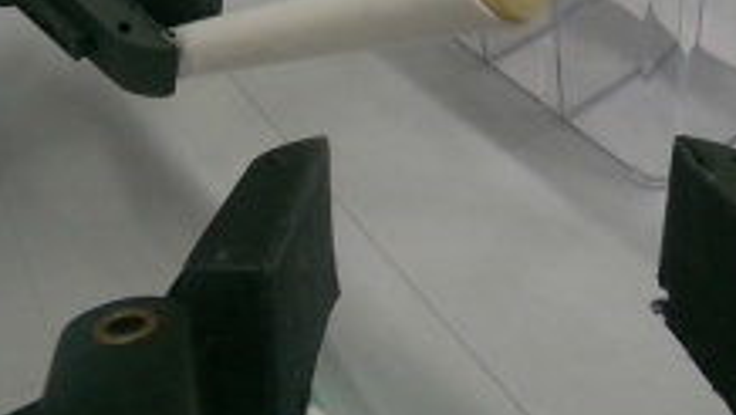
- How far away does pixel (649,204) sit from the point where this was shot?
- 8.1 inches.
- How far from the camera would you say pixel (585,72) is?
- 8.1 inches.
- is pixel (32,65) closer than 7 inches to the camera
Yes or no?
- No.
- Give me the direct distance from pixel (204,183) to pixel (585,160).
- 5.0 inches.
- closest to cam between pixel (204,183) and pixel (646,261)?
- Pixel (646,261).
